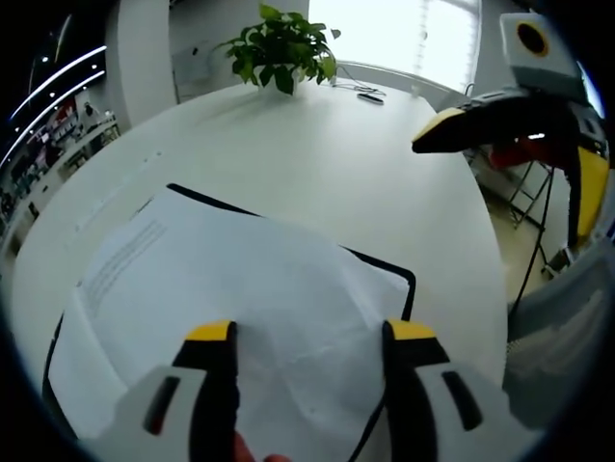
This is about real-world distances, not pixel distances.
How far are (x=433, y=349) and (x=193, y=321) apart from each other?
144mm

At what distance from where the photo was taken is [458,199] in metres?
0.241

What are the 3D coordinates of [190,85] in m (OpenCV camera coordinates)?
(-1.777, -2.193, 2.087)

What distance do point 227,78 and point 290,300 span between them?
2.950m

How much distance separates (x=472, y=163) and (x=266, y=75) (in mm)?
1991

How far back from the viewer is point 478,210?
228mm

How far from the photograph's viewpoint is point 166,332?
0.352 feet

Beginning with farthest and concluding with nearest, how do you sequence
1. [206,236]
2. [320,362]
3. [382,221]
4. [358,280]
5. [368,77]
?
[368,77] → [382,221] → [206,236] → [358,280] → [320,362]

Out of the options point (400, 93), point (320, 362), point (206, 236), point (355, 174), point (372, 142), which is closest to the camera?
point (320, 362)

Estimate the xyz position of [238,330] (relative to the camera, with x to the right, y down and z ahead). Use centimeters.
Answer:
(-4.5, 6.5, 11.6)

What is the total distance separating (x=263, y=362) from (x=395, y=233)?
0.164m

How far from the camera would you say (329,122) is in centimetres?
40.5

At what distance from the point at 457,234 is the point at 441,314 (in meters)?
0.111

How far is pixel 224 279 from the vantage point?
0.142 metres

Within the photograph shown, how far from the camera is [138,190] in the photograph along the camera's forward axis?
233 mm

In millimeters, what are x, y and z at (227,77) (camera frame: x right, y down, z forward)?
(-1052, -2011, 1953)

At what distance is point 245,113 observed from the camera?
45.5 cm

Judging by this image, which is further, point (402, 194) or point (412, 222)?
point (402, 194)

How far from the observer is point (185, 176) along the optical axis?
250 millimetres

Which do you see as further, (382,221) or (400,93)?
(400,93)

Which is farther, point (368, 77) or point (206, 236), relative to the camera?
point (368, 77)

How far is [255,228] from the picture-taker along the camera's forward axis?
177mm

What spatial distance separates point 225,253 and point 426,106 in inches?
48.07
